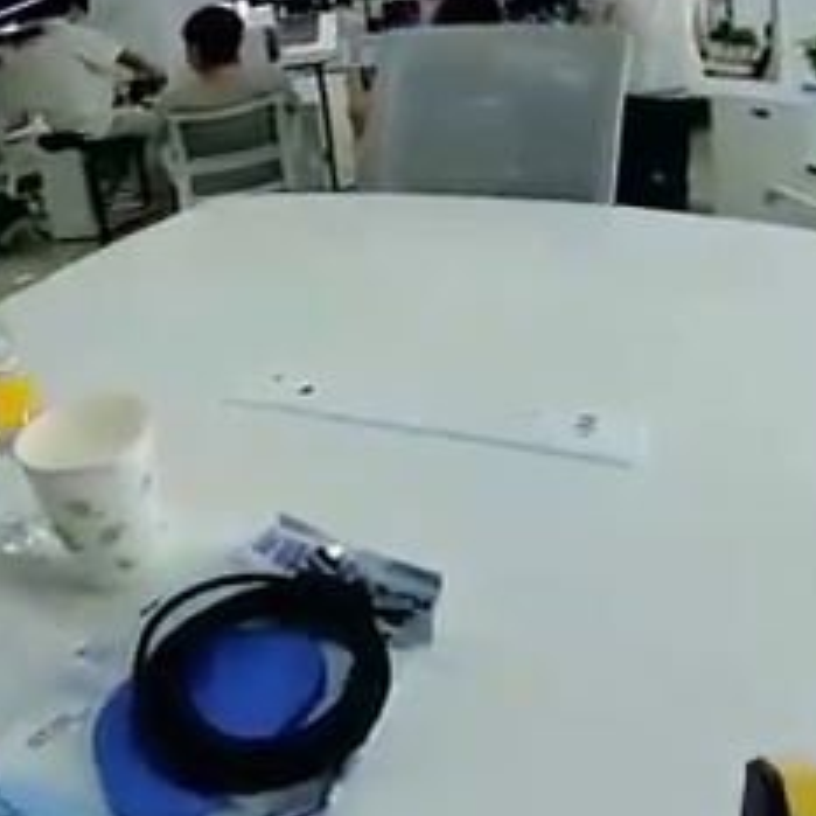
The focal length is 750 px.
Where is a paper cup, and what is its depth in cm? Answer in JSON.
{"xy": [117, 506], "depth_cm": 34.6}
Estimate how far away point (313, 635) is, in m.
0.317
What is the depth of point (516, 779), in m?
0.255
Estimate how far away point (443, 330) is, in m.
0.606
